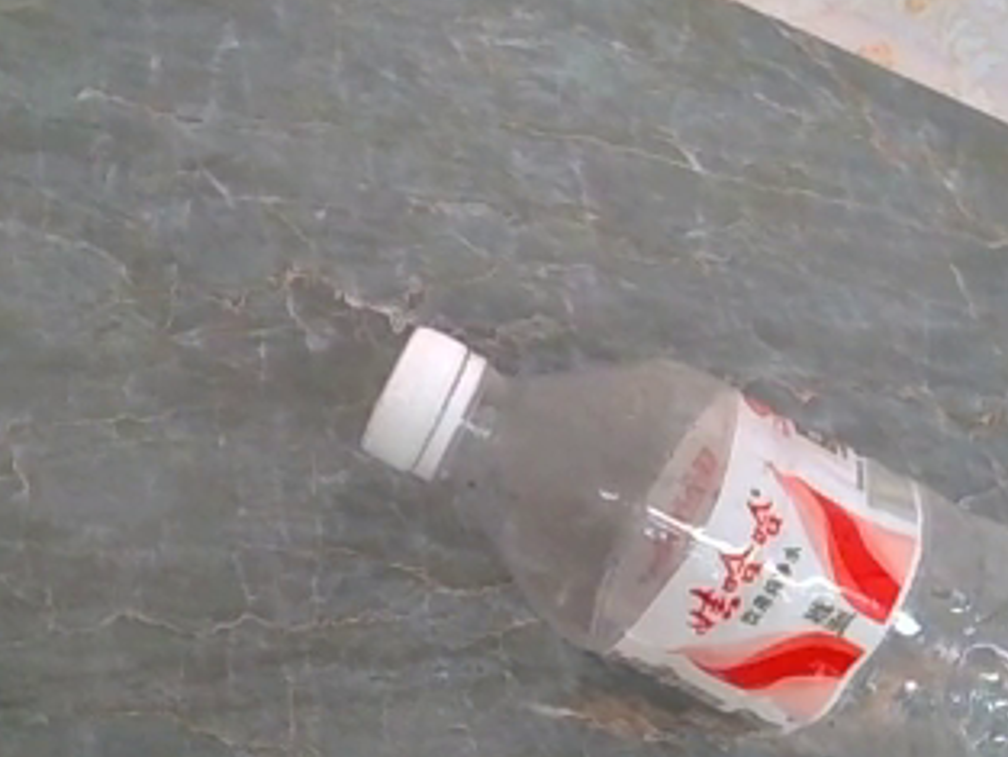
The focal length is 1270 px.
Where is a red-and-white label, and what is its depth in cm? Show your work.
Pixel: (787, 591)
Edge pixels: (721, 702), (847, 452)
Size in the image = sqrt((847 - 721)^2 + (702 - 452)^2) = 280 px
Physical size ≈ 6.3 cm
Distance from the camera = focal length * physical size / size in the image = 1270 * 6.3 / 280 = 28.6 cm
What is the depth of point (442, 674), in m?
0.295
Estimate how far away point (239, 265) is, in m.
0.340
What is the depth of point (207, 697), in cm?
27.5
